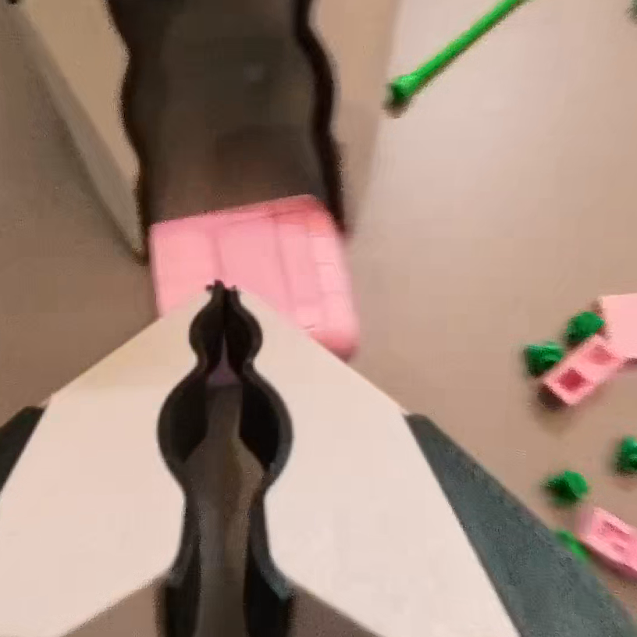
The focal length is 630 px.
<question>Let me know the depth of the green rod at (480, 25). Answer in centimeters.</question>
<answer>about 19.3 centimeters</answer>
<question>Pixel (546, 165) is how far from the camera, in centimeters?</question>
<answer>about 18.1 centimeters</answer>
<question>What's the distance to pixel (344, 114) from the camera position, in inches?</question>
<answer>about 6.0 inches</answer>
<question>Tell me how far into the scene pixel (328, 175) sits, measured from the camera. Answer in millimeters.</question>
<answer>about 166 millimeters</answer>
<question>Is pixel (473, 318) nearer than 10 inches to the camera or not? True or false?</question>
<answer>true</answer>
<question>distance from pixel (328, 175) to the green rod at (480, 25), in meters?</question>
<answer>about 0.069 meters</answer>
